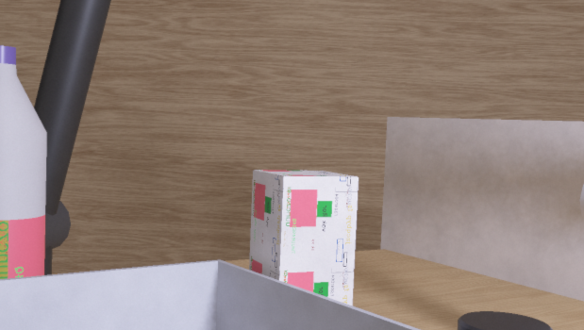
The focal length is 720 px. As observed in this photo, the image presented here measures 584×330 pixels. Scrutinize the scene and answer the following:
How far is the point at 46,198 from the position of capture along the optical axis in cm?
80.5

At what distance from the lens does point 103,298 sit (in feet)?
2.00

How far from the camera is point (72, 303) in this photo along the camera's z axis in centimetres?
59.2

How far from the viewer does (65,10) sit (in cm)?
78.1

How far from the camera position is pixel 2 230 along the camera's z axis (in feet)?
2.09

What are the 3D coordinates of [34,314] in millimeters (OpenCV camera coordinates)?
(-207, 120, 574)

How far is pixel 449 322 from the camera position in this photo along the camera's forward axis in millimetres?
946

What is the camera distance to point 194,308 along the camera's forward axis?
0.66 m

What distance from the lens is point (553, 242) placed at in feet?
3.78

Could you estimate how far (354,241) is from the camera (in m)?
0.64
